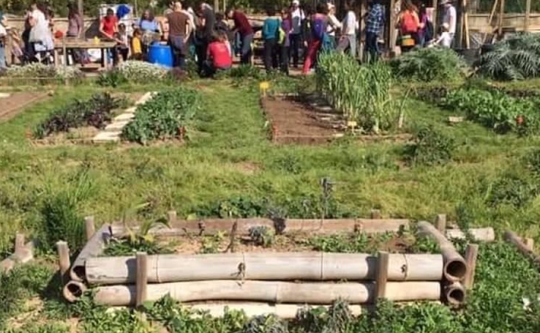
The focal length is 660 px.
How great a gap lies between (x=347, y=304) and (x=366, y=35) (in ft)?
40.9

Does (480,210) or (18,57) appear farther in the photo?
(18,57)

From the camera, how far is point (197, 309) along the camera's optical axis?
4046 millimetres

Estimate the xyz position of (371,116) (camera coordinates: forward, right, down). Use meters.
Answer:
(9.20, 1.40, -0.69)

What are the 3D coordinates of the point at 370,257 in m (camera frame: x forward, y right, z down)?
(4.10, 0.62, 0.56)

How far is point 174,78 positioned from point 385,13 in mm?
9672

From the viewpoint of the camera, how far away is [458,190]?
6.57 metres

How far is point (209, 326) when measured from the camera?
3940 millimetres

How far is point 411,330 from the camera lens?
3923mm

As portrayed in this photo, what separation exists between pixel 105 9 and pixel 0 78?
5539 millimetres

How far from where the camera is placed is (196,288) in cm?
406

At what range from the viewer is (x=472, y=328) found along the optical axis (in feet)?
12.9

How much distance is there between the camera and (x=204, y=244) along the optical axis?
4.66m

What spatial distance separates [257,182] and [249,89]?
6.77 metres

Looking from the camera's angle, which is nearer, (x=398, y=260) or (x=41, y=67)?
(x=398, y=260)

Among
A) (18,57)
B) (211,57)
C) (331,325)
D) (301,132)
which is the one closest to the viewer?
(331,325)

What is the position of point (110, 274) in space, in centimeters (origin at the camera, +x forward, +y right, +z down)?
(403, -97, 65)

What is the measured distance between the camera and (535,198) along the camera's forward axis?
632cm

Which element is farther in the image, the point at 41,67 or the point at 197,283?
the point at 41,67

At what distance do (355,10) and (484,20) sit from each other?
564cm

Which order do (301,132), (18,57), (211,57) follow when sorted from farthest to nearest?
1. (18,57)
2. (211,57)
3. (301,132)

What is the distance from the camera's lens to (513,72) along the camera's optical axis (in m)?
14.6

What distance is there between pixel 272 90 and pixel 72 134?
485cm
